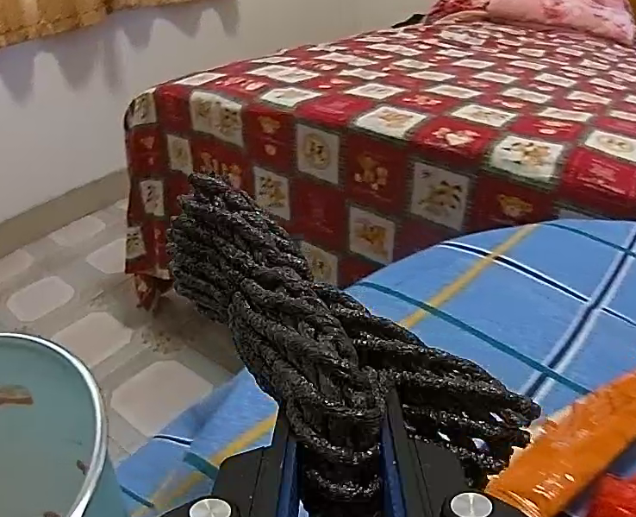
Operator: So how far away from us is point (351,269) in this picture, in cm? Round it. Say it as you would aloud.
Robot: Eighty-one centimetres.
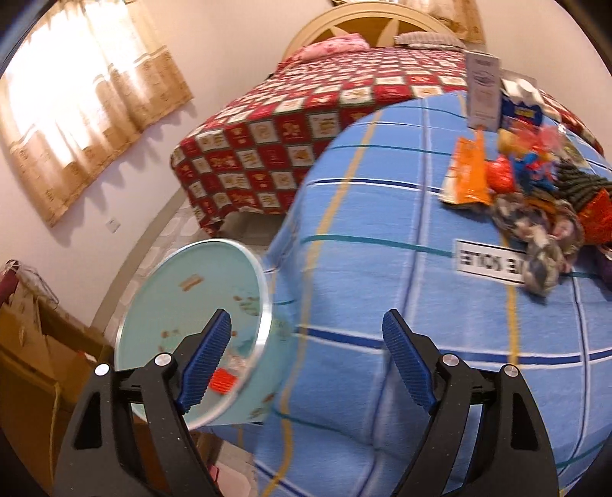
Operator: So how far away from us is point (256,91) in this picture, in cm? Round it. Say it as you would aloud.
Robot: One hundred one centimetres.
